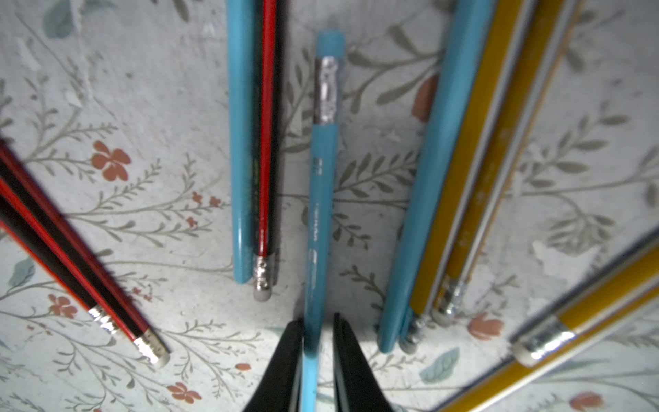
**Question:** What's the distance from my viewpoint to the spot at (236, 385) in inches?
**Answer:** 4.7 in.

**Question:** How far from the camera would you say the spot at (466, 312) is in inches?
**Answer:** 3.3 in.

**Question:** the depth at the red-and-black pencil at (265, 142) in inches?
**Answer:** 2.5 in.

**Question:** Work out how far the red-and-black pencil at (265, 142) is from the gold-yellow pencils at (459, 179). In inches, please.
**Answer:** 2.1 in.

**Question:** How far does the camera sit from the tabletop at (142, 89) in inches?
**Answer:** 2.7 in.

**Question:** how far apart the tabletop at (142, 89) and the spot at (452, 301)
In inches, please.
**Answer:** 4.5 in.

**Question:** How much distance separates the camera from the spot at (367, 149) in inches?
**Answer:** 2.6 in.

